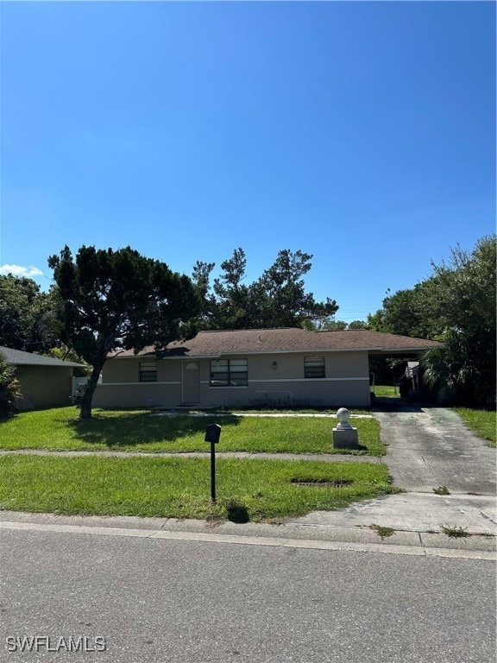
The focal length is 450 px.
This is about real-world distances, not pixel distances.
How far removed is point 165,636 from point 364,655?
4.51 ft

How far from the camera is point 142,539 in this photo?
205 inches

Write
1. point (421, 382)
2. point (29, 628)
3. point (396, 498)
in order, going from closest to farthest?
1. point (29, 628)
2. point (396, 498)
3. point (421, 382)

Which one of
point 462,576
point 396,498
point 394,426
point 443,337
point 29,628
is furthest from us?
point 443,337

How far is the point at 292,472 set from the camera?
7.98m

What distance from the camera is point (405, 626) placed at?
3.31 metres

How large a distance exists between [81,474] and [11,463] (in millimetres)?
2313

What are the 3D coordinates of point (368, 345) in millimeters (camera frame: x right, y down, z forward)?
(5129, 611, 19406)

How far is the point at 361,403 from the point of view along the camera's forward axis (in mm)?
19547

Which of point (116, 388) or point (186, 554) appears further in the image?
point (116, 388)

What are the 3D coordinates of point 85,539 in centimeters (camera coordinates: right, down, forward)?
(-187, 240, 521)

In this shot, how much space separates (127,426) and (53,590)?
1098 cm

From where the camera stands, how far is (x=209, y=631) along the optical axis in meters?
3.27

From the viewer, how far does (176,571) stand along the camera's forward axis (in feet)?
14.1

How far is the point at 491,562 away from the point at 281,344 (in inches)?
643

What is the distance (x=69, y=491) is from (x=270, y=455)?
426 centimetres

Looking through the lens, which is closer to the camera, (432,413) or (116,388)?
(432,413)

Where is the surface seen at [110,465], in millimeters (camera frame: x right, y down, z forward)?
(-2723, 2654, 8945)

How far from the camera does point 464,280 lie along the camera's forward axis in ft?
61.0

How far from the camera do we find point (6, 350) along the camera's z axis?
78.6 ft

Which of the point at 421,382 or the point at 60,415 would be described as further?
the point at 421,382

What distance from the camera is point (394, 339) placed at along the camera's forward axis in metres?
20.9

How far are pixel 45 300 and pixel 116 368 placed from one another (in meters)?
22.3
